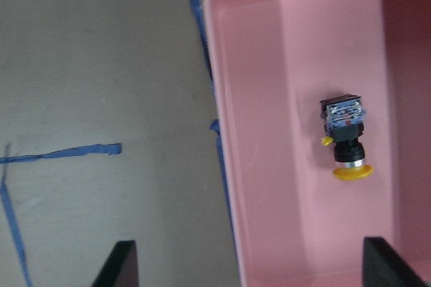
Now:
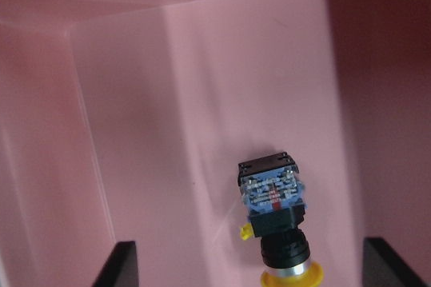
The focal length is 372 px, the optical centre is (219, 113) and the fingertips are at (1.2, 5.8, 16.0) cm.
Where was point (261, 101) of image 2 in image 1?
[337, 62]
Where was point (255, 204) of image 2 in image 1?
[335, 122]
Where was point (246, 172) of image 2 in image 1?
[329, 102]
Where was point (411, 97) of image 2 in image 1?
out of view
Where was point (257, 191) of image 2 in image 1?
[337, 114]
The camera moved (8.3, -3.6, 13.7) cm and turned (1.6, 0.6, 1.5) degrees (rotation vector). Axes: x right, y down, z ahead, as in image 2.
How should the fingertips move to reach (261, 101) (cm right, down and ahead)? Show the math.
In image 1: (337, 62)
Lens distortion: small
Without the rotation = (337, 62) rotated by (-1.6, -0.6, -1.5) degrees = (331, 70)
Parallax in x = 331 - 261 = 70 px
Pixels from centre = 331 - 219 = 112 px
Depth = (focal length · move right - pixels from centre · move ahead) / parallax = (372 · 8.3 - 112 · 13.7) / 70 = (3087.6 - 1534.4) / 70 = 1553.2 / 70 = 22.2 cm
Right of the camera = (x - centre x) · depth / focal length = (261 - 219) · 22.2 / 372 = 2.5 cm
Down from the camera = (y - centre y) · depth / focal length = (101 - 113) · 22.2 / 372 = -0.7 cm
Offset = (right, down, depth) - fingertips = (2.5, -0.7, 22.2) - (1.2, 5.8, 16.0) = (1.3, -6.5, 6.2) cm
Between the fingers? no
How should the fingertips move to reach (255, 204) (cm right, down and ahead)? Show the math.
In image 1: (335, 122)
Lens distortion: small
Without the rotation = (335, 122) rotated by (-1.6, -0.6, -1.5) degrees = (331, 129)
Parallax in x = 331 - 255 = 76 px
Pixels from centre = 331 - 219 = 112 px
Depth = (focal length · move right - pixels from centre · move ahead) / parallax = (372 · 8.3 - 112 · 13.7) / 76 = (3087.6 - 1534.4) / 76 = 1553.2 / 76 = 20.4 cm
Right of the camera = (x - centre x) · depth / focal length = (255 - 219) · 20.4 / 372 = 2.0 cm
Down from the camera = (y - centre y) · depth / focal length = (204 - 113) · 20.4 / 372 = 5.0 cm
Offset = (right, down, depth) - fingertips = (2.0, 5.0, 20.4) - (1.2, 5.8, 16.0) = (0.8, -0.8, 4.4) cm
Between the fingers? no
